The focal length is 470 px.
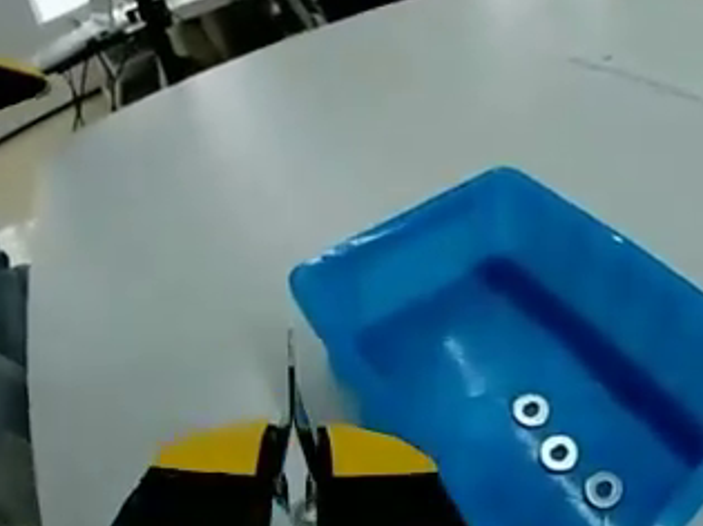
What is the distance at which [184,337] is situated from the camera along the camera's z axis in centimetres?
25.1

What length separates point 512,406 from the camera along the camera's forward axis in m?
0.18

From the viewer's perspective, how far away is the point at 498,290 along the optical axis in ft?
0.76

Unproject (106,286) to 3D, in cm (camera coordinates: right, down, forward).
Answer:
(-16.9, 2.1, 29.8)

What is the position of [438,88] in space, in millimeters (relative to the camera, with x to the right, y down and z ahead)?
(89, -170, 438)

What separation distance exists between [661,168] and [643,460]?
0.709 feet

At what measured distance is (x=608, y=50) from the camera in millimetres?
446

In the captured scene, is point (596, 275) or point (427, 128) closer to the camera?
point (596, 275)

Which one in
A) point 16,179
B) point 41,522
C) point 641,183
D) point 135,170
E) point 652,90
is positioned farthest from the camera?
point 16,179

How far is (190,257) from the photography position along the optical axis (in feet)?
1.01

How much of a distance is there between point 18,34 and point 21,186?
1.69 meters

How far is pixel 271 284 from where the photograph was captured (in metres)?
0.27

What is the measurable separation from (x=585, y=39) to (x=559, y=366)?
47.2 cm

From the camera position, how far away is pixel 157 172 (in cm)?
41.8

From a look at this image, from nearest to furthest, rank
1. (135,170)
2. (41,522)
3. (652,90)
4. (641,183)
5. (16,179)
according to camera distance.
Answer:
(41,522) → (641,183) → (652,90) → (135,170) → (16,179)

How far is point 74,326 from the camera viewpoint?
27.0 cm

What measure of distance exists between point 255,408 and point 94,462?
8.6 cm

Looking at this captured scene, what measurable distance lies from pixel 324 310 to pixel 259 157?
0.835ft

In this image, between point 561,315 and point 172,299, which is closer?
point 561,315

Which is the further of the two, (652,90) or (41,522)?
(652,90)

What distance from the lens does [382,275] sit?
0.703ft

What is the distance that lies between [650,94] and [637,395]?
0.32 metres

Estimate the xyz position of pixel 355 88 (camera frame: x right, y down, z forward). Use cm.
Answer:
(0.7, -18.5, 47.7)
